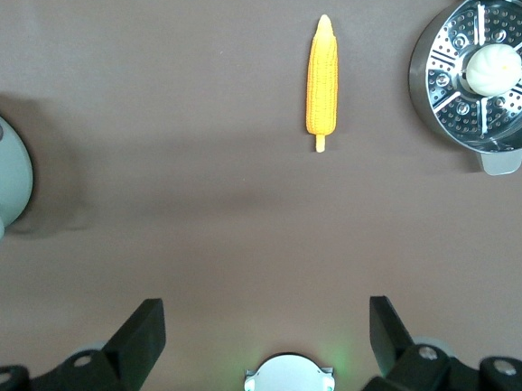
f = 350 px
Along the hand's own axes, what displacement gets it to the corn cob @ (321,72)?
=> 6.1 centimeters to the right; 17.3 centimeters up; 38.9 centimeters forward
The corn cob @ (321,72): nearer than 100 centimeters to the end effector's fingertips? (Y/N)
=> Y
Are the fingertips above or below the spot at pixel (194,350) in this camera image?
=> above
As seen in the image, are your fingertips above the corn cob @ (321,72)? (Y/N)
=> N
